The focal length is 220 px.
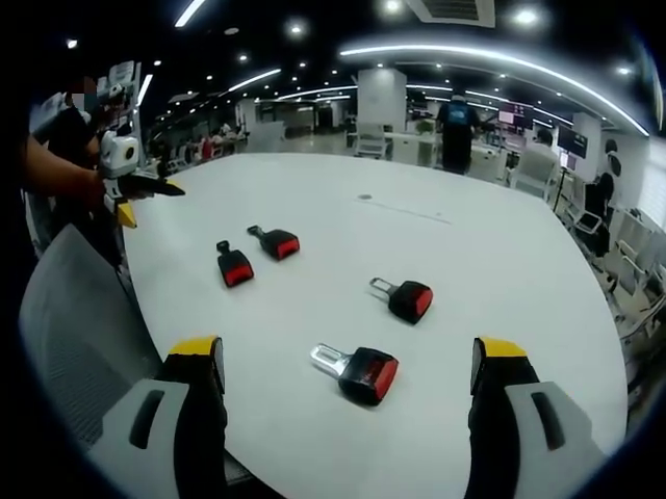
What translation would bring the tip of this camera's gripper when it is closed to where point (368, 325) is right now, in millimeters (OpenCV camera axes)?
(34, 42, 146)

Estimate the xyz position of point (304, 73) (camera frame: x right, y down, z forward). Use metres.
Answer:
(-0.955, -4.725, 4.599)

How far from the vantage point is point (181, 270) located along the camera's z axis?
1.178 feet

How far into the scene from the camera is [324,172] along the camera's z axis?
0.978 meters

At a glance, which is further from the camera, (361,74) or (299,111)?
(299,111)

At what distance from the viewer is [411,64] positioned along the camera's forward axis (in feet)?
12.341

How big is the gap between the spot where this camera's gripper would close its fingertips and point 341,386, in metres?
0.096

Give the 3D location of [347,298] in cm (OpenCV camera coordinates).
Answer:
(1.1, 7.7, 31.4)

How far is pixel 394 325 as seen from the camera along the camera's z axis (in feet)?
0.883

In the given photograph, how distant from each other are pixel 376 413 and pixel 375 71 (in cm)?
582.1

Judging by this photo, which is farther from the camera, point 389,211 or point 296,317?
point 389,211

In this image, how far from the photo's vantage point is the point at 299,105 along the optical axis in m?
5.423

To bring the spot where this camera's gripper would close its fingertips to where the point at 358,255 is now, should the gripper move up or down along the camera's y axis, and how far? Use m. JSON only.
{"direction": "up", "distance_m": 0.044}

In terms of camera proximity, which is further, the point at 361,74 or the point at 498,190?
the point at 361,74

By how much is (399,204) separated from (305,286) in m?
0.432

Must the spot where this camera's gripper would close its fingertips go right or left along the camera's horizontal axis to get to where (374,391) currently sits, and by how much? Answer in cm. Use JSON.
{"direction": "right", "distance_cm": 2.8}

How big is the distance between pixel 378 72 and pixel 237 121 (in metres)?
4.029

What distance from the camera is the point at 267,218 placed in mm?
554

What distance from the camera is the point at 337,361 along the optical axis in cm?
22.5

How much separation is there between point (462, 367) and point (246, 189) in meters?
0.849

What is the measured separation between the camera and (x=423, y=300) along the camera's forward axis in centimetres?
27.4

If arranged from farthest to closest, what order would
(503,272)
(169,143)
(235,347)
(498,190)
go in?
(169,143), (498,190), (503,272), (235,347)

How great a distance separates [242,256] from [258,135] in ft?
5.489

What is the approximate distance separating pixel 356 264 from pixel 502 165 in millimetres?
3175

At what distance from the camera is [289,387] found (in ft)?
0.637

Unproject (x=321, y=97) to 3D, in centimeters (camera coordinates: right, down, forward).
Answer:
(-51.8, -421.8, 519.8)

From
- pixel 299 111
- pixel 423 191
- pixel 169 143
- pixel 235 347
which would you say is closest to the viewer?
pixel 235 347
